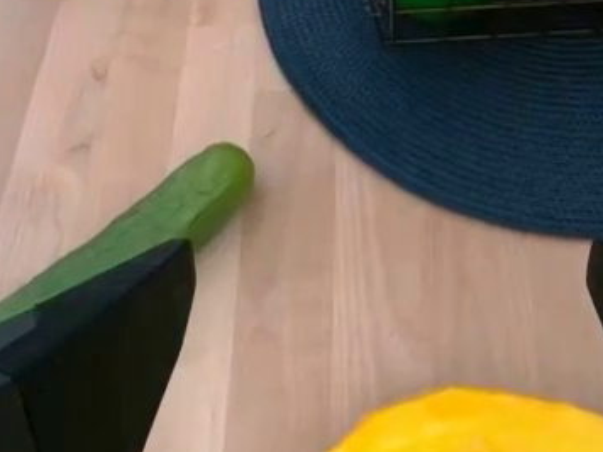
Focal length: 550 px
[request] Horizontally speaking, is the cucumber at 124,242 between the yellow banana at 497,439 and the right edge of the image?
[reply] no
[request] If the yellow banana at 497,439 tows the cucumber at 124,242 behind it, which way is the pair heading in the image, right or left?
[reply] right
